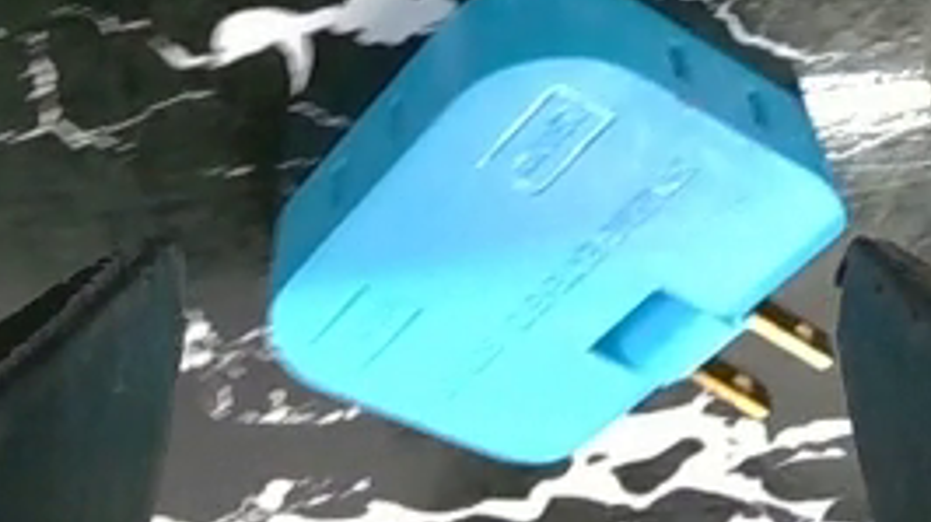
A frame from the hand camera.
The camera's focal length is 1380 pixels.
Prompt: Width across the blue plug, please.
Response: 6.7 cm

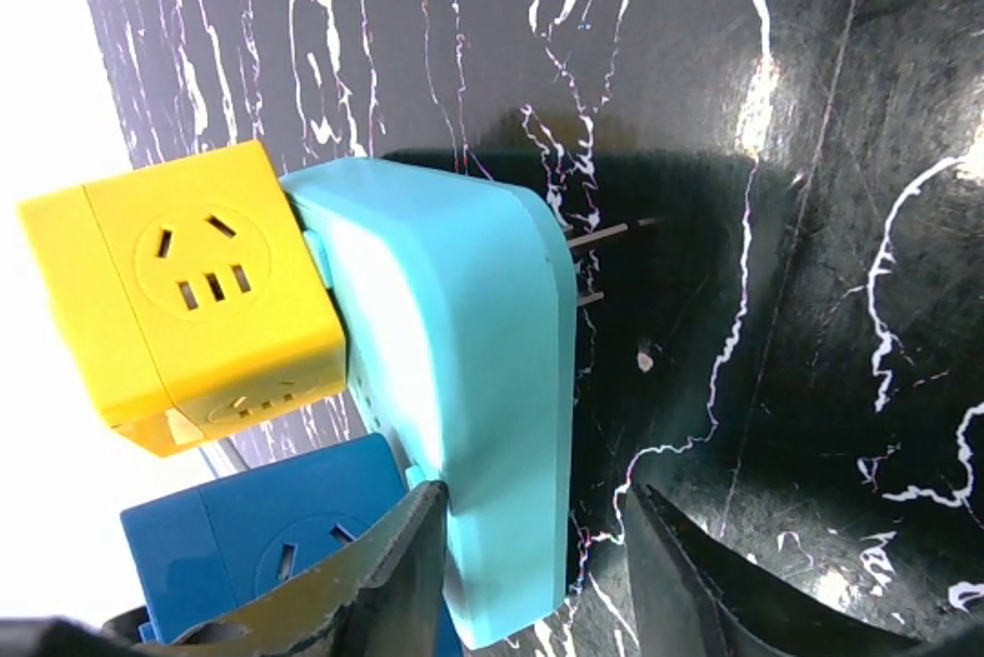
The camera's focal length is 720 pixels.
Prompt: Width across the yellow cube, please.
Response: 5.6 cm

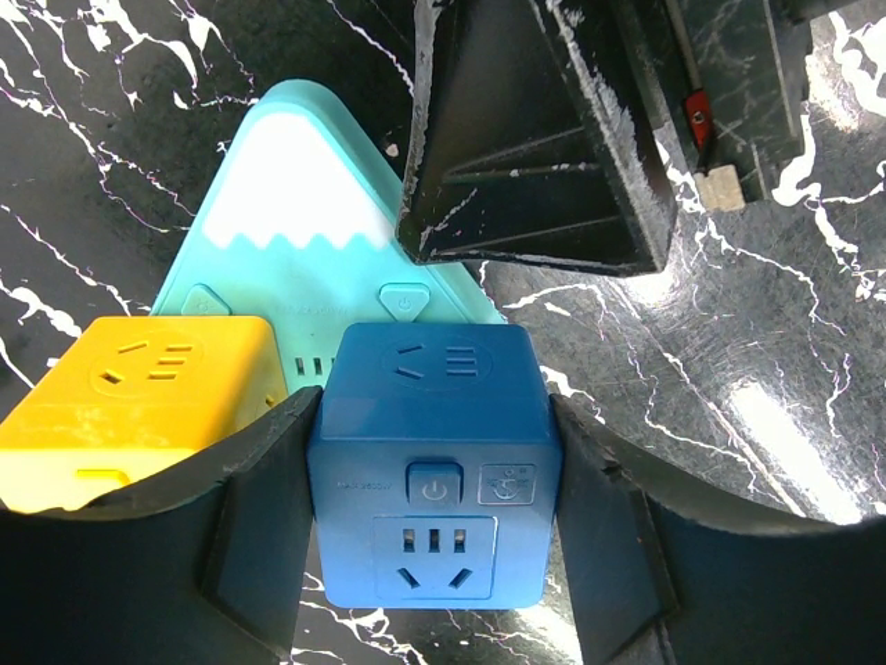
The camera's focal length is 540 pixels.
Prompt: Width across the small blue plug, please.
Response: 5.7 cm

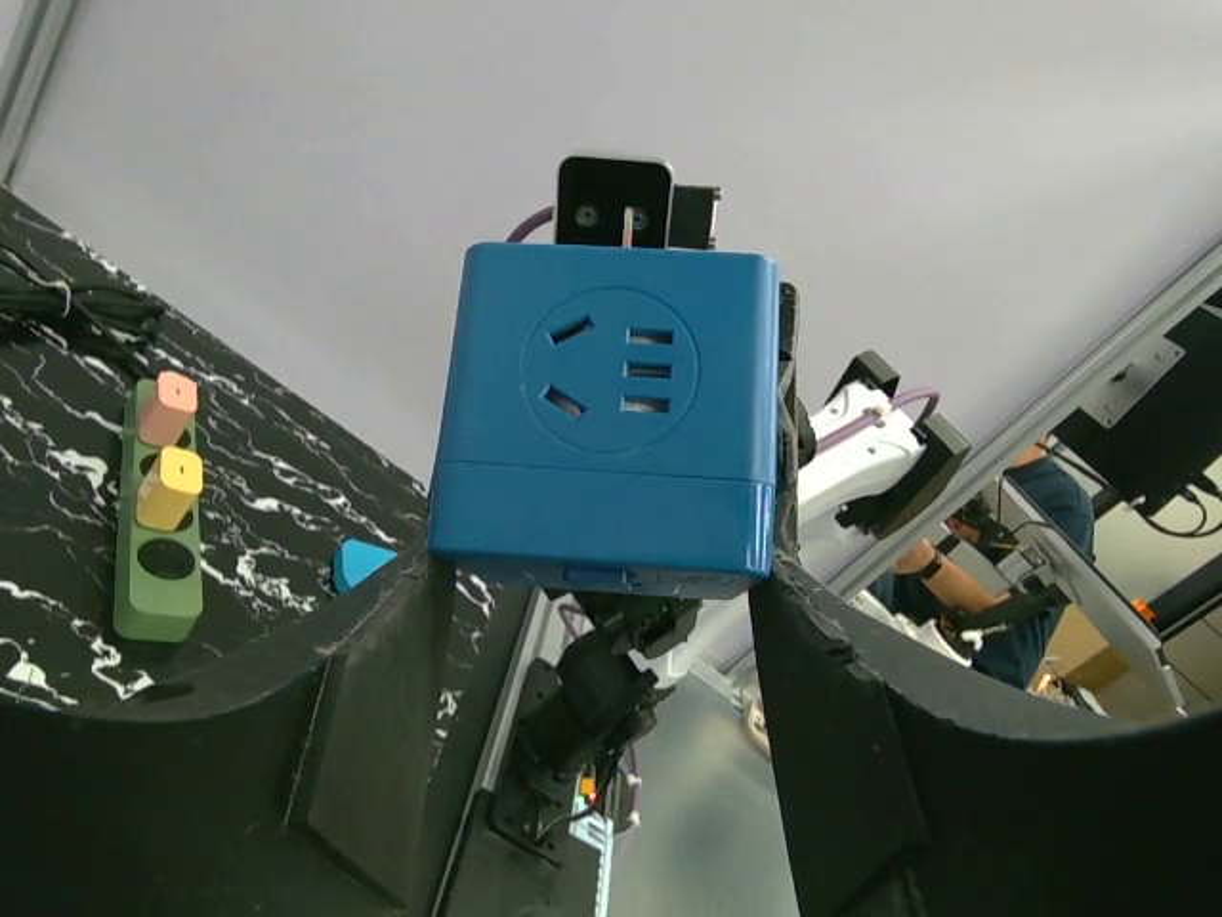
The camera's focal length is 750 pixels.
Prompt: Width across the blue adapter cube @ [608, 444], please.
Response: 5.8 cm

